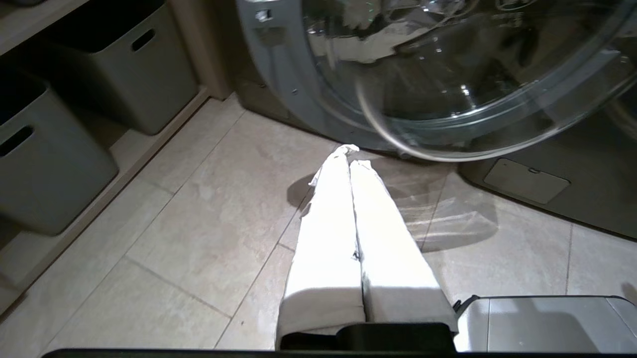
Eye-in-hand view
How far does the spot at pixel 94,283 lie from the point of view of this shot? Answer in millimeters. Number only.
769
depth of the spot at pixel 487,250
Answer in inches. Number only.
31.3
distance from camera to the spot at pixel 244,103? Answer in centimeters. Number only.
102.8
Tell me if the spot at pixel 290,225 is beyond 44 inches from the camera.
no
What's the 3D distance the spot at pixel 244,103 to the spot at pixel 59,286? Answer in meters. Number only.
0.681
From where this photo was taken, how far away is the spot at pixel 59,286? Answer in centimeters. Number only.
76.5
